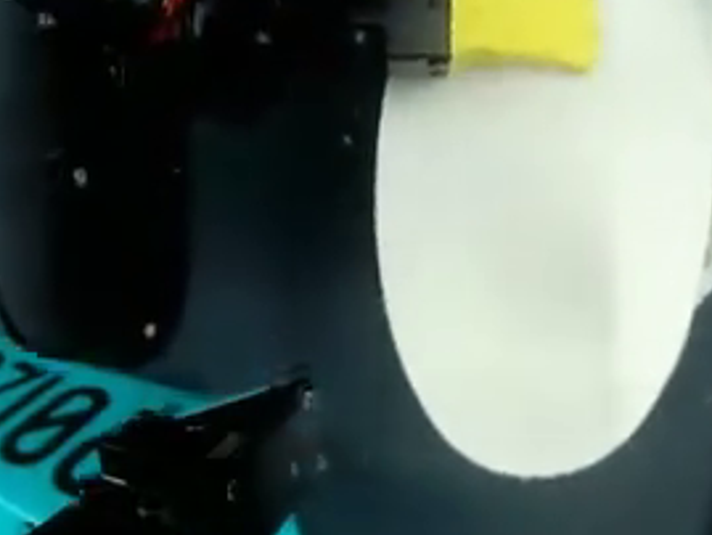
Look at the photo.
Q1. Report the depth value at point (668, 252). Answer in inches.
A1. 4.7 in

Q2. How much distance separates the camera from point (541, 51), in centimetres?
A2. 10.6 cm

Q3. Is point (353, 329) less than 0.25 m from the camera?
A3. no

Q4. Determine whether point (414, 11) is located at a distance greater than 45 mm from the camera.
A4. yes

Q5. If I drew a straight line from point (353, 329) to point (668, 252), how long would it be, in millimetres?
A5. 218 mm

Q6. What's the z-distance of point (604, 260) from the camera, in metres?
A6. 0.123 m

